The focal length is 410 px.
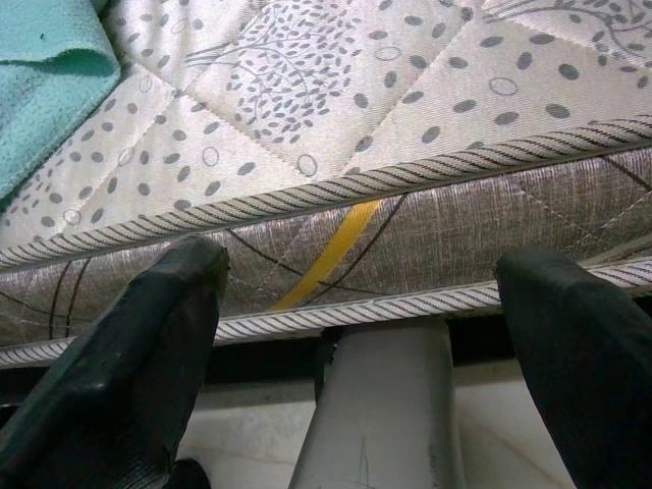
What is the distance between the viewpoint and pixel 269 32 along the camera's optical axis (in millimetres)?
208

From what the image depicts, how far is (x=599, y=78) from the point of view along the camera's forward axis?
0.494 feet

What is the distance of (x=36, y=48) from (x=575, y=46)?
0.867 ft

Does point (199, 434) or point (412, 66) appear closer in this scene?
point (412, 66)

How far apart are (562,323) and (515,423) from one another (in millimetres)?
520

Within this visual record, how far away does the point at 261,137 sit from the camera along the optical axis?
0.615ft

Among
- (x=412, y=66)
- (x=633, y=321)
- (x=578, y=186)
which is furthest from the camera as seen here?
(x=412, y=66)

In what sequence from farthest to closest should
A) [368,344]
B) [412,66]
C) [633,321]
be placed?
[368,344] → [412,66] → [633,321]

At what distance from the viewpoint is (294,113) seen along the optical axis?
0.19 metres

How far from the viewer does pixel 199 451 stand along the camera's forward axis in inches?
23.85

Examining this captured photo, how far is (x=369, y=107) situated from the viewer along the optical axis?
0.18 m

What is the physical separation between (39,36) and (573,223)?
28.3 centimetres

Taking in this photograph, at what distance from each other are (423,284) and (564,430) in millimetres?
120

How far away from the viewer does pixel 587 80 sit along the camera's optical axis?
0.497 feet

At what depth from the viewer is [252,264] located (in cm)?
18.5

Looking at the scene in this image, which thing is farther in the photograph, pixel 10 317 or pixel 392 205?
pixel 10 317

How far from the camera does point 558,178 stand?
0.485 ft

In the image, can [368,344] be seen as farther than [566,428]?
Yes

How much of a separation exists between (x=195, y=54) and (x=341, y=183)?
11.7 cm

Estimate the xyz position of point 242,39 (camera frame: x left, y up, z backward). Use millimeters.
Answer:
(43, 104, -211)

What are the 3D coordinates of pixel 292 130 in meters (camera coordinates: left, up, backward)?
(0.015, 0.049, -0.184)

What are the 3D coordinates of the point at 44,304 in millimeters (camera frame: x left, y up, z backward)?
(150, -34, -217)
